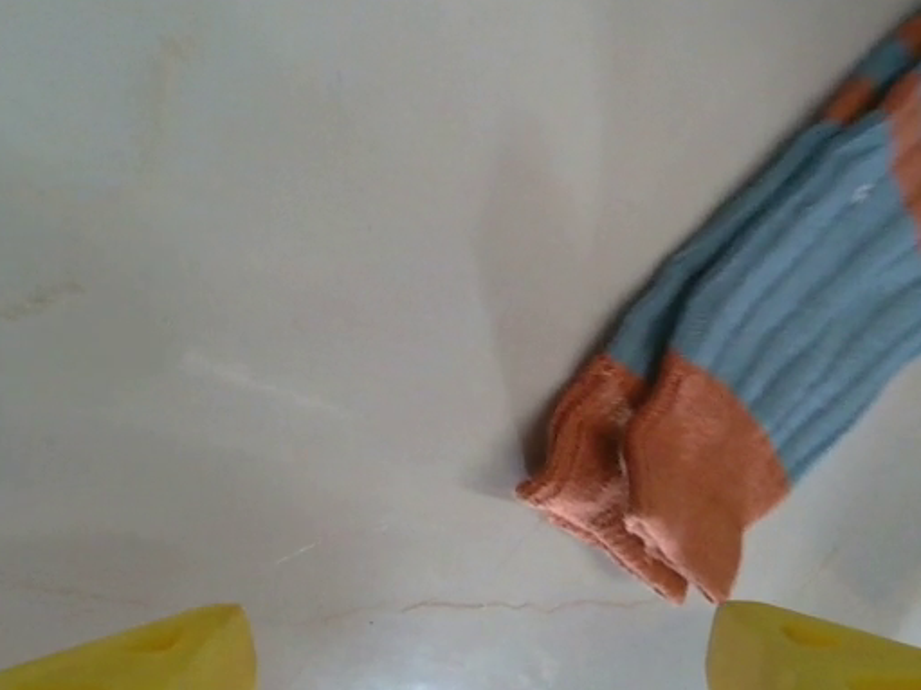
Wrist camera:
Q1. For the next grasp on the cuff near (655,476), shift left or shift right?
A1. right

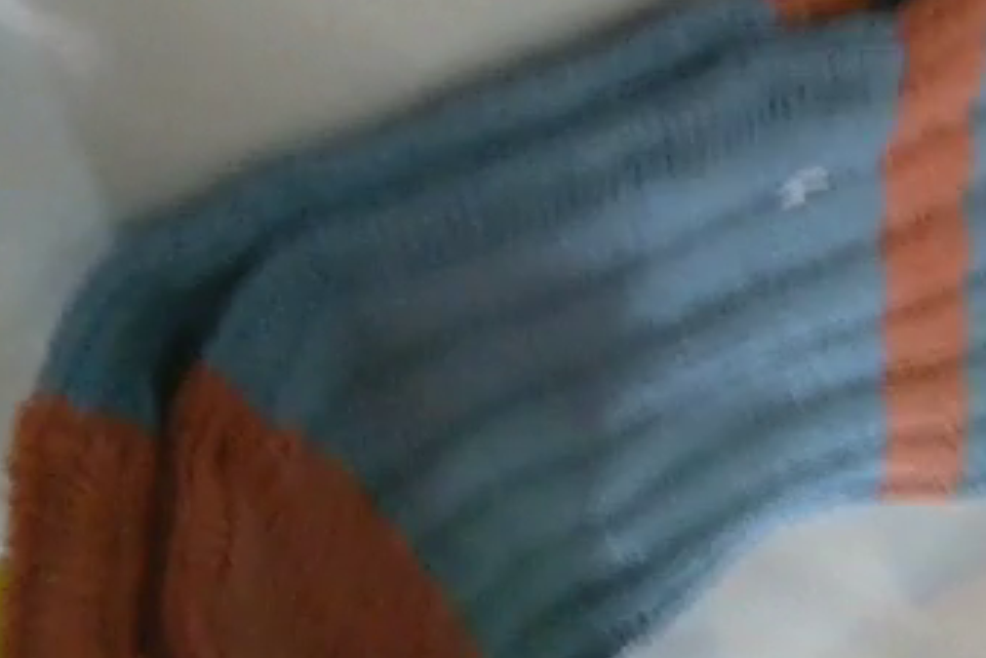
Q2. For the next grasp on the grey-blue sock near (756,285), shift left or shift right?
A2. right

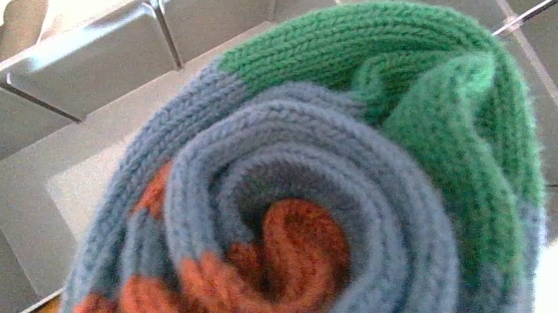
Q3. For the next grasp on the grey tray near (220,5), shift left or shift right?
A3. left

